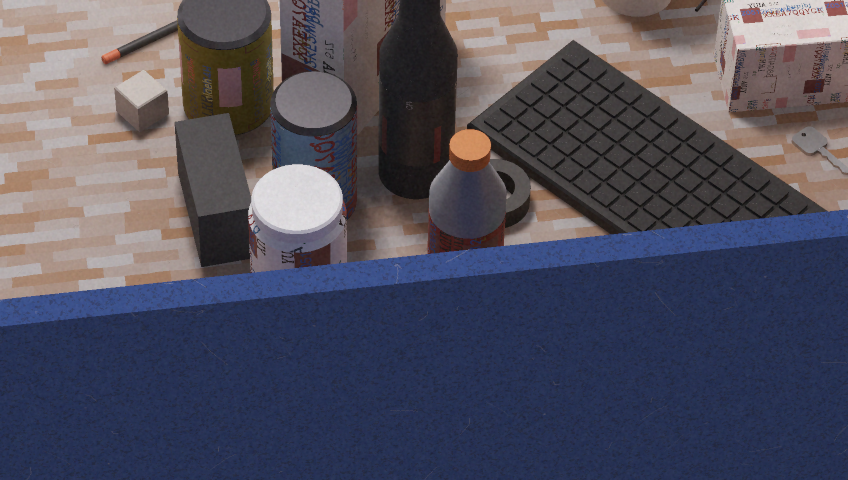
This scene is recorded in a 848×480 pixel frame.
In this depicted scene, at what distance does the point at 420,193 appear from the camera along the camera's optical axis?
7.749ft

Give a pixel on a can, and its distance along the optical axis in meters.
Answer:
(226, 60), 2.332 meters

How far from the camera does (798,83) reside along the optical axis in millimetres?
2415

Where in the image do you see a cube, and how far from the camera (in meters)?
(141, 100), 2.388 meters

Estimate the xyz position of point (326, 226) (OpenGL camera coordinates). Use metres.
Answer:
(-0.072, 0.010, -2.199)

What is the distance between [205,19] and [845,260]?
2.317 feet

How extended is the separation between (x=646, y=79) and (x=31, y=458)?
796 millimetres

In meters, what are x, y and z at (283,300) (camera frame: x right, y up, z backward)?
(-0.083, -0.036, -1.752)

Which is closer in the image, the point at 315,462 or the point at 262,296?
the point at 262,296

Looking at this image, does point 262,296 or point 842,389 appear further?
point 842,389

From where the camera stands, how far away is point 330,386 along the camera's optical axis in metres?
1.825

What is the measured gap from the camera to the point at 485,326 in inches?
70.92

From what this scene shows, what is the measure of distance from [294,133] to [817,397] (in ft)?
1.710

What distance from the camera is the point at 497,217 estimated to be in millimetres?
2200

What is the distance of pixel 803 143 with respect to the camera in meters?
2.407

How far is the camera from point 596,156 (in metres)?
2.377

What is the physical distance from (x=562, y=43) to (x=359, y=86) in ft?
0.671

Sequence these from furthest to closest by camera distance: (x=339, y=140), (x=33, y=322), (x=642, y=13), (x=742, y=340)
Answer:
(x=642, y=13) > (x=339, y=140) > (x=742, y=340) > (x=33, y=322)

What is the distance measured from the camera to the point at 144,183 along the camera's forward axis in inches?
93.41
